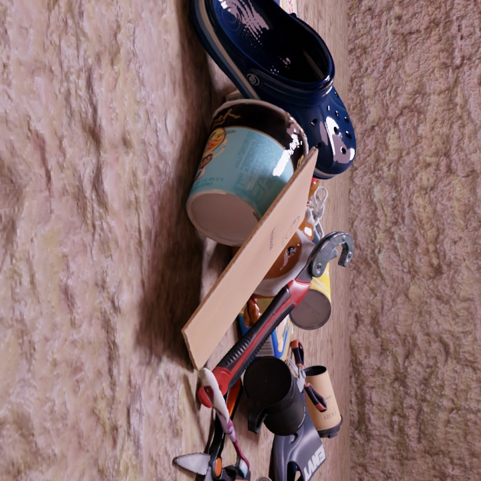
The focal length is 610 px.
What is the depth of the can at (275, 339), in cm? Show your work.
Edge pixels: (265, 298), (265, 356)
True span across the line of sight ≈ 7.8 cm
Span in the image = 356 - 298 = 58 px
Distance from the camera = focal length × true span / span in the image = 610 × 7.8 / 58 = 82.0 cm
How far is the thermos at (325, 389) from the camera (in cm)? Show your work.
Edge pixels: (310, 366), (331, 437)
True span across the line of sight ≈ 16.2 cm
Span in the image = √((331 - 310)² + (437 - 366)²) = 74 px
Distance from the camera = focal length × true span / span in the image = 610 × 16.2 / 74 = 133.5 cm
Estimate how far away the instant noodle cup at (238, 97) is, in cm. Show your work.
Edge pixels: (226, 93), (319, 179)
True span across the line of sight ≈ 15.7 cm
Span in the image = √((319 - 226)² + (179 - 93)²) = 127 px
Distance from the camera = focal length × true span / span in the image = 610 × 15.7 / 127 = 75.4 cm
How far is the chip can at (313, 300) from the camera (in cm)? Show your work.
Edge pixels: (328, 266), (292, 322)
True span across the line of sight ≈ 11.2 cm
Span in the image = √((328 - 292)² + (322 - 266)²) = 67 px
Distance from the camera = focal length × true span / span in the image = 610 × 11.2 / 67 = 102.0 cm
